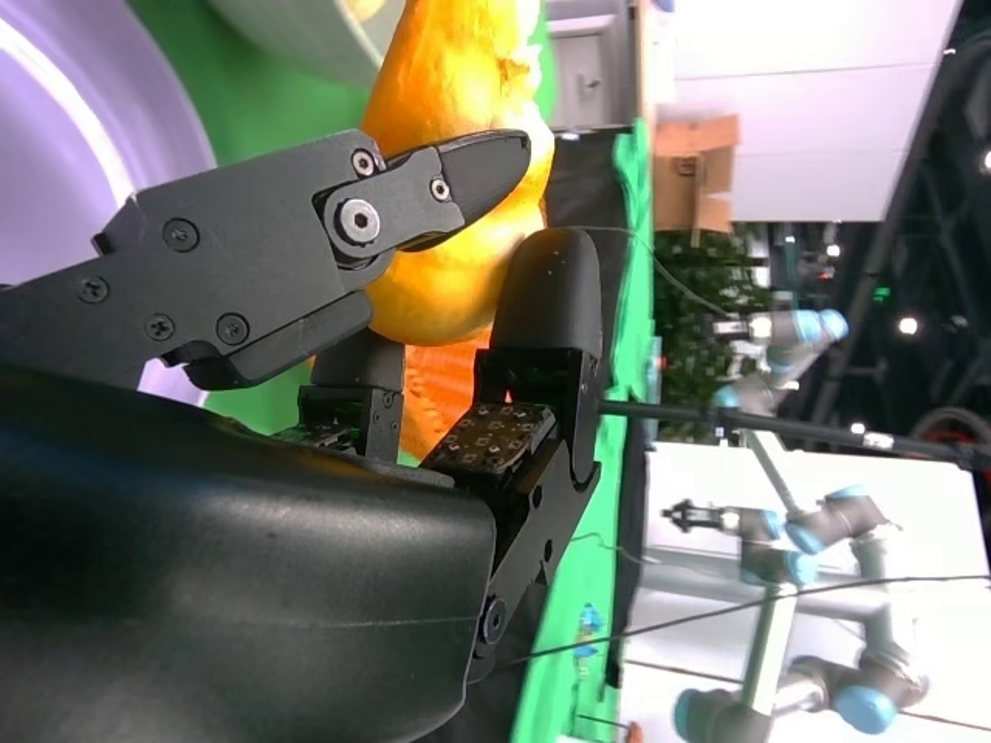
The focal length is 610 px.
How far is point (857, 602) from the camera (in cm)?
146.3
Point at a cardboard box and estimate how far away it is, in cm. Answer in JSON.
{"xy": [697, 147], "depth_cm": 225.4}
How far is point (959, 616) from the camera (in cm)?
172.4
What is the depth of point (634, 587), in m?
1.30
